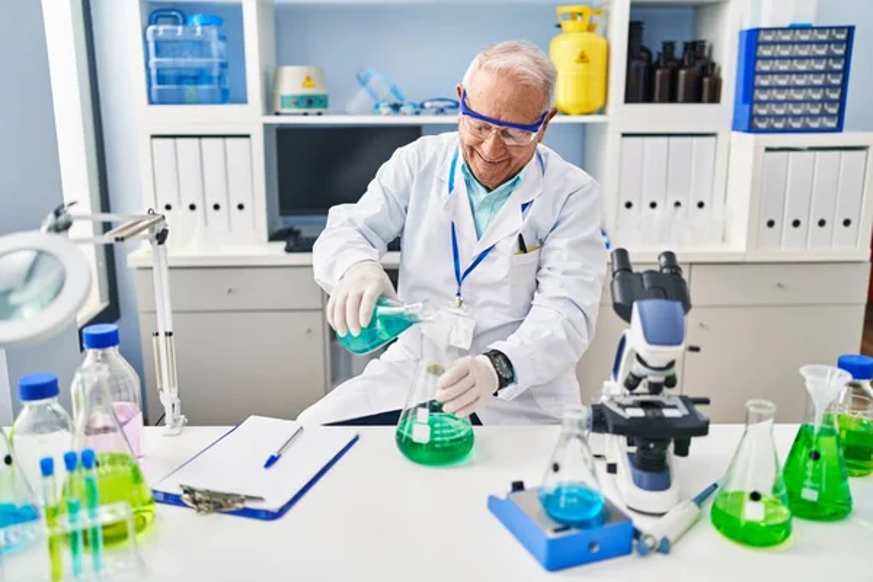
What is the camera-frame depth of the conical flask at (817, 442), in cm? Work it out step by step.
Edge pixels: (816, 364), (817, 520)
Actual size parallel to the image plane ≈ 21.1 cm
Size in the image = √((817 − 816)² + (520 − 364)²) = 156 px
Focal length ≈ 780 px
Distance = focal length × actual size / size in the image = 780 × 21.1 / 156 = 105.5 cm
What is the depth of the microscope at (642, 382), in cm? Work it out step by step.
Edge pixels: (664, 251), (646, 514)
Actual size parallel to the image plane ≈ 35.4 cm
Size in the image = √((664 − 646)² + (514 − 251)²) = 264 px
Distance = focal length × actual size / size in the image = 780 × 35.4 / 264 = 104.6 cm
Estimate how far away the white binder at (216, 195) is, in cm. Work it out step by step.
Edge pixels: (211, 137), (217, 240)
Actual size parallel to the image plane ≈ 37.2 cm
Size in the image = √((217 − 211)² + (240 − 137)²) = 103 px
Distance = focal length × actual size / size in the image = 780 × 37.2 / 103 = 281.7 cm
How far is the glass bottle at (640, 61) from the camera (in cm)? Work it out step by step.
Edge pixels: (640, 20), (637, 103)
Actual size parallel to the image plane ≈ 30.1 cm
Size in the image = √((640 − 637)² + (103 − 20)²) = 83 px
Distance = focal length × actual size / size in the image = 780 × 30.1 / 83 = 282.9 cm
